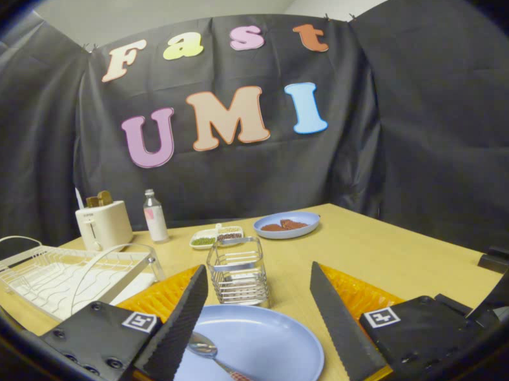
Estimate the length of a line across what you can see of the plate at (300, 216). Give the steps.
Physical size ≈ 20.0 cm
Opposite edges: (254, 229), (319, 221)
Apparent size = sqrt((319 - 254)^2 + (229 - 221)^2) = 65 px
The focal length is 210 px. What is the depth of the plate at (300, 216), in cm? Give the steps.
Depth = focal length * physical size / apparent size = 210 * 20.0 / 65 = 64.6 cm
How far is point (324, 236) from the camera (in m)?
0.529
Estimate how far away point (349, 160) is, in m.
0.972
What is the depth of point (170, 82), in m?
0.898
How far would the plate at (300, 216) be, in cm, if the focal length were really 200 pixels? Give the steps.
Depth = focal length * physical size / apparent size = 200 * 20.0 / 65 = 61.5 cm
